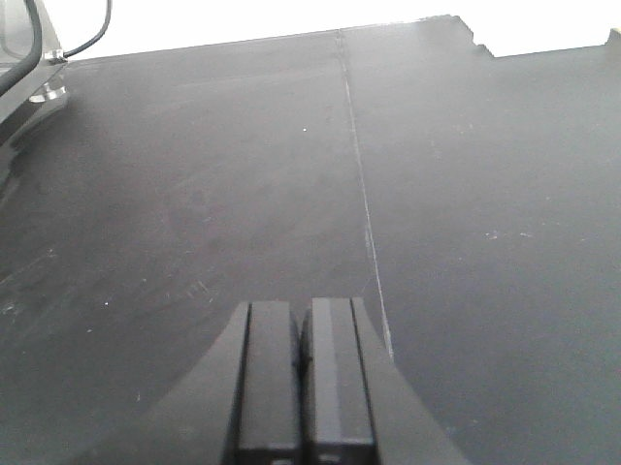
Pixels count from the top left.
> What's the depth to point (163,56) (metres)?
0.755 m
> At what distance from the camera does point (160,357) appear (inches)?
10.8 in
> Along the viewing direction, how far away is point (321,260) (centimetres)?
32.5 cm
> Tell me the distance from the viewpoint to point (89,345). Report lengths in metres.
0.287 m
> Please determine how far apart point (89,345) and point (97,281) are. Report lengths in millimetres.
59 mm
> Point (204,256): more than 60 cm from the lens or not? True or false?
false
